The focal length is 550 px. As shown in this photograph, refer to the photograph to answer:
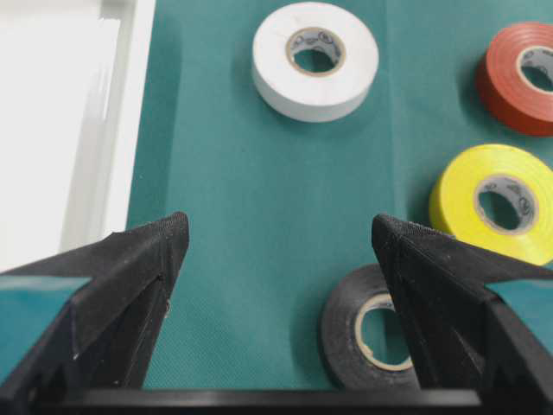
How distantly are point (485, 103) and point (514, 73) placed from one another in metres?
0.02

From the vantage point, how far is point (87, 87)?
0.33 metres

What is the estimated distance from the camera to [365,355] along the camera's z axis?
0.857 feet

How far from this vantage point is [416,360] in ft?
0.43

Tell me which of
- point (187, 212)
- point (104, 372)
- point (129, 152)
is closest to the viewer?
point (104, 372)

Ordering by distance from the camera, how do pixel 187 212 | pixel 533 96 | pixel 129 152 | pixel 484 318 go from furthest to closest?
pixel 533 96
pixel 187 212
pixel 129 152
pixel 484 318

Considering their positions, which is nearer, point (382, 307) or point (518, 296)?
point (518, 296)

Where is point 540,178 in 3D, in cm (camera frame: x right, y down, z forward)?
(15.2, -1.4, 30.5)

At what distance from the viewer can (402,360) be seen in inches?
11.01

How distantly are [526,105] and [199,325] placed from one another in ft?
0.74

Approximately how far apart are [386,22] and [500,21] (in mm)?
80

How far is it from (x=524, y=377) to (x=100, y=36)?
0.32 metres

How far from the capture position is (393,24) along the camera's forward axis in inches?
14.26

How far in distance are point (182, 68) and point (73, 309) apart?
0.26 metres

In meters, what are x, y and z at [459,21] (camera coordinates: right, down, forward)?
(0.129, -0.122, 0.367)

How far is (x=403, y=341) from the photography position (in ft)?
0.93

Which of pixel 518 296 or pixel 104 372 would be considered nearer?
pixel 518 296

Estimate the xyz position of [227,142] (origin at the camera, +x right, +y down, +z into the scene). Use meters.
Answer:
(-0.023, -0.036, 0.320)

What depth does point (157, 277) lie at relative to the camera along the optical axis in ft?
0.47

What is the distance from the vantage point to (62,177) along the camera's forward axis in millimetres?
303

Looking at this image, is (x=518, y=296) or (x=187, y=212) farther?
(x=187, y=212)

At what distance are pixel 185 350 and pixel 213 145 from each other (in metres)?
0.12

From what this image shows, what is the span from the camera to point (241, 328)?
11.02 inches
